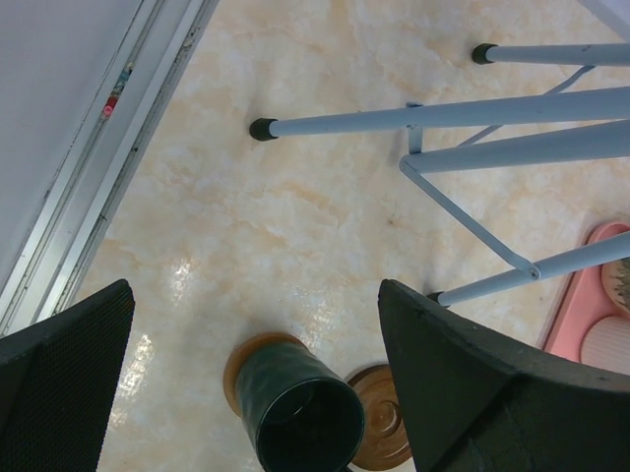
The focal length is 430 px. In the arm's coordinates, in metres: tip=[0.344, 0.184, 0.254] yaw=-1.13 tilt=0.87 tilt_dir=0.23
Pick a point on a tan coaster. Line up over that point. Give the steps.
Tan coaster: at (385, 447)
Where the gripper would land: (191, 251)
Offset right in the picture ≈ 0.198 m
Offset up in the picture ≈ -0.206 m
Picture right, in the arm's axes = (cos(yaw), sin(yaw)) = (cos(-1.13), sin(-1.13)) = (0.427, -0.904)
Picture up, in the arm's axes = (-sin(yaw), cos(yaw)) = (0.904, 0.427)
Move = offset right · picture right + offset up · picture up = 0.198 · (0.427, -0.904) + (-0.206) · (0.904, 0.427) = (-0.102, -0.267) m
Goal = tip + move = (0.344, 0.184) + (-0.102, -0.267) = (0.242, -0.083) m
Length of the move = √((-0.102)² + (-0.267)²) = 0.286 m
Already lined up (within 0.02 m)? 0.286 ≥ 0.02, so no
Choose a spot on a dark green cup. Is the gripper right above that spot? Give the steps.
Dark green cup: at (301, 408)
Where the gripper would land: (191, 251)
Offset right in the picture ≈ 0.099 m
Offset up in the picture ≈ -0.145 m
Picture right, in the arm's axes = (cos(yaw), sin(yaw)) = (cos(-1.13), sin(-1.13)) = (0.427, -0.904)
Picture up, in the arm's axes = (-sin(yaw), cos(yaw)) = (0.904, 0.427)
Move = offset right · picture right + offset up · picture up = 0.099 · (0.427, -0.904) + (-0.145) · (0.904, 0.427) = (-0.089, -0.151) m
Goal = tip + move = (0.344, 0.184) + (-0.089, -0.151) = (0.255, 0.033) m
Length of the move = √((-0.089)² + (-0.151)²) = 0.175 m
Lined up (within 0.02 m)? 0.175 ≥ 0.02, so no
